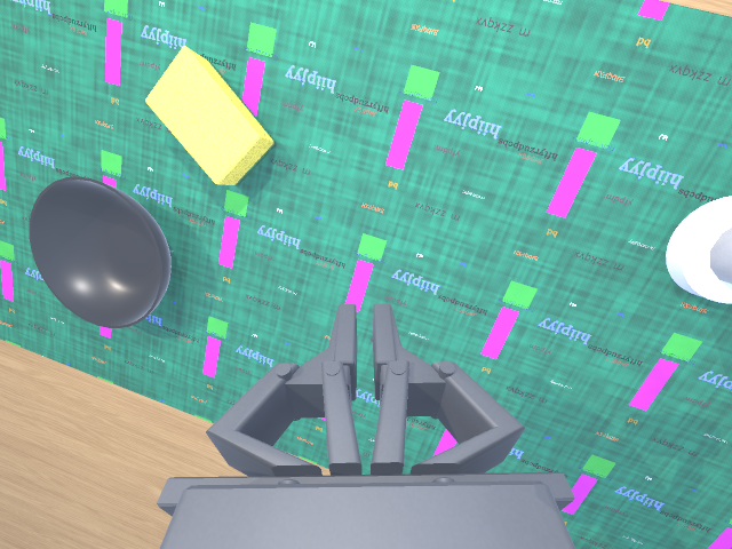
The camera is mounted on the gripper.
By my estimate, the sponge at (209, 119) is 269 millimetres from the camera.
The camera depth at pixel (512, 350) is 312 millimetres.
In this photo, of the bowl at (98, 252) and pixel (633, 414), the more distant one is the bowl at (98, 252).
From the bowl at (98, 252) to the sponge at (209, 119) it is 237 millimetres.
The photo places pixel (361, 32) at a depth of 263 millimetres.
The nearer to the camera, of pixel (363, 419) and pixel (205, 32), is pixel (205, 32).
